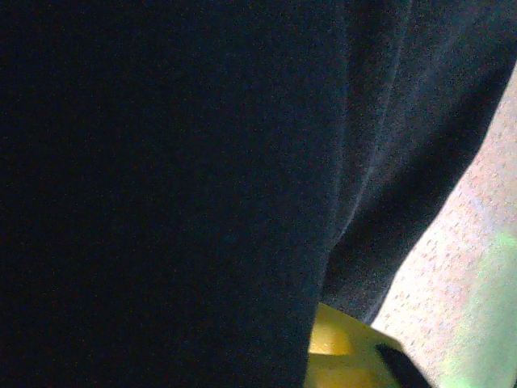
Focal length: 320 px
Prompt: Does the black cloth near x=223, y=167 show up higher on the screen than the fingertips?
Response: Yes

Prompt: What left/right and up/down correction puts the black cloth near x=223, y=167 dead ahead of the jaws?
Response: 0.7 cm to the left and 5.2 cm up

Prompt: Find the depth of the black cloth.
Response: Approx. 5.4 cm

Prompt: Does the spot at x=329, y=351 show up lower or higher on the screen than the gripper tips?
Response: Lower

